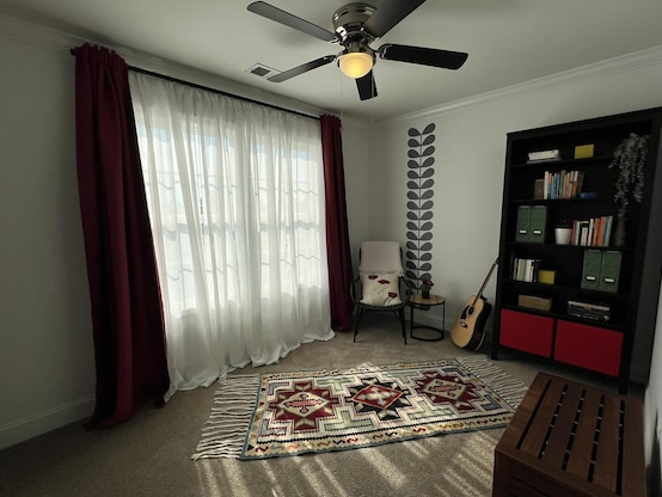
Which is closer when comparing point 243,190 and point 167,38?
point 167,38

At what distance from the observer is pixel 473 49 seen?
2.04m

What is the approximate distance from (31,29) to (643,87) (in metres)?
3.86

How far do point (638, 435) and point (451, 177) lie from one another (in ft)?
8.24

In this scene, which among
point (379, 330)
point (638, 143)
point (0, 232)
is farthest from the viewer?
point (379, 330)

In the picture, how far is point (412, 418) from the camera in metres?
1.95

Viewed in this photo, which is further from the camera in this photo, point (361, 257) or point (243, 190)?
point (361, 257)

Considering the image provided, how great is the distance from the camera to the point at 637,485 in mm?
914

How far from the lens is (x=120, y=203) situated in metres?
1.87

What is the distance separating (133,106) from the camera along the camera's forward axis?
6.62 feet

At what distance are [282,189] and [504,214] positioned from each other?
76.7 inches

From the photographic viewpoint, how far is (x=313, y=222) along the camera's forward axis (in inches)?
125

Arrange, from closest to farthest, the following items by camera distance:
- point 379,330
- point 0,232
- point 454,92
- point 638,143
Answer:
1. point 0,232
2. point 638,143
3. point 454,92
4. point 379,330

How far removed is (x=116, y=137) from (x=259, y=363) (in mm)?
1973

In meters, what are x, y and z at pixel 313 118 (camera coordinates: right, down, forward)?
(-0.17, -1.30, 3.12)

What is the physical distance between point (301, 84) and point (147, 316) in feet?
7.04

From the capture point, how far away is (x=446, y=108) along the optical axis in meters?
3.13

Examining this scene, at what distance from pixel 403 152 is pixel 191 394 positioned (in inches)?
124

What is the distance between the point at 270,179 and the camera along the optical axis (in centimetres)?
275

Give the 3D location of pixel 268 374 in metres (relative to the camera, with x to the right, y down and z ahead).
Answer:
(-0.51, 1.04, 2.52)

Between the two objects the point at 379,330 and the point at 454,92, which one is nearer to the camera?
the point at 454,92

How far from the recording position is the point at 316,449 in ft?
5.60

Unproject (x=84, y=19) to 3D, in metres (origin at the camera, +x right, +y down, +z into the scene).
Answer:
(-1.33, -1.23, 1.69)
